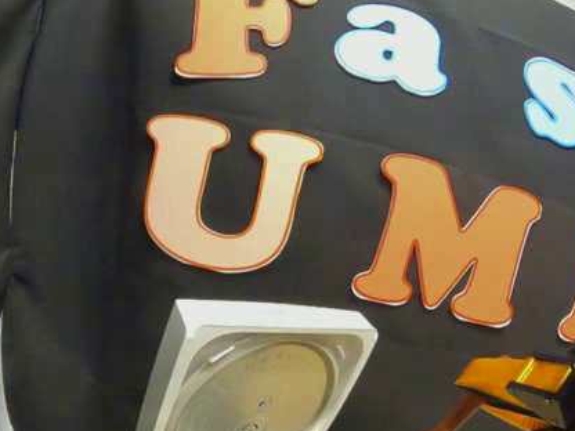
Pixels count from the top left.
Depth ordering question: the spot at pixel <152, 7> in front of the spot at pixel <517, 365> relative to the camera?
nope

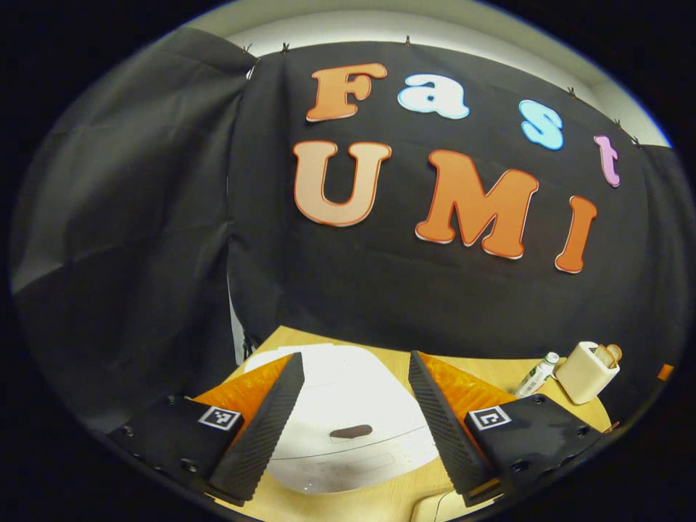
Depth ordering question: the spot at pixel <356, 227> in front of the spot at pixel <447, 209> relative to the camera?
nope

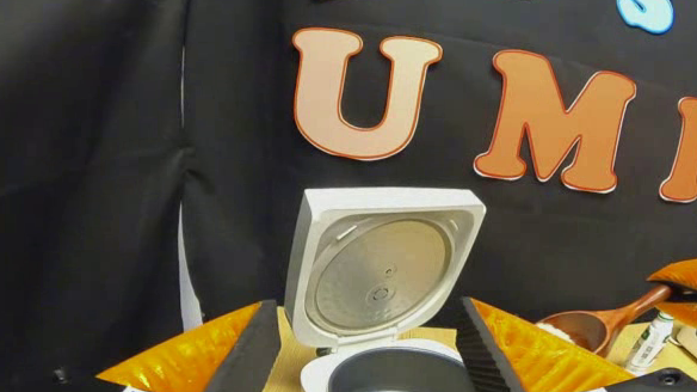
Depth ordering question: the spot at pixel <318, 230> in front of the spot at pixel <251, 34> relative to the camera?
yep

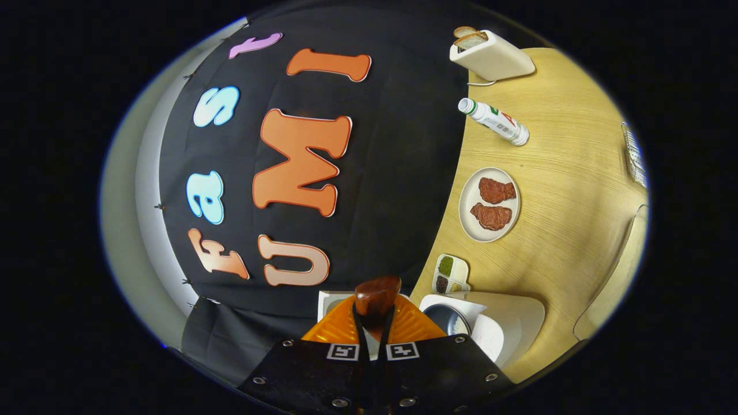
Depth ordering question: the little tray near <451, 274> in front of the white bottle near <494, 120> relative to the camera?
nope

